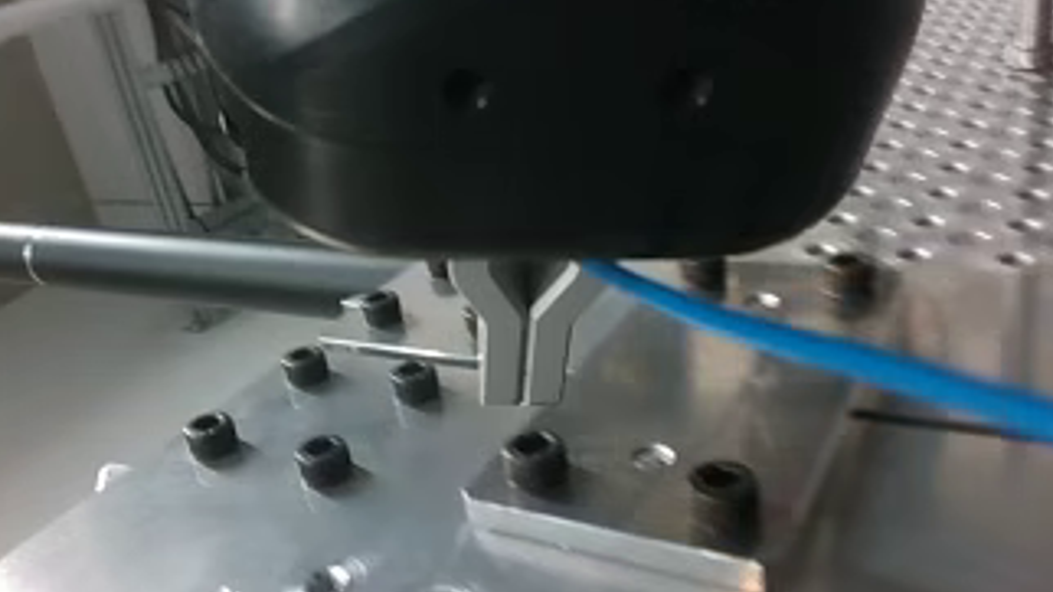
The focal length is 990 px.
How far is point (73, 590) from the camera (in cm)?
16.3
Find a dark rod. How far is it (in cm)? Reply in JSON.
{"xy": [282, 279], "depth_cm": 37.9}
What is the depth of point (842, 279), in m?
0.200
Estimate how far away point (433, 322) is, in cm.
23.5
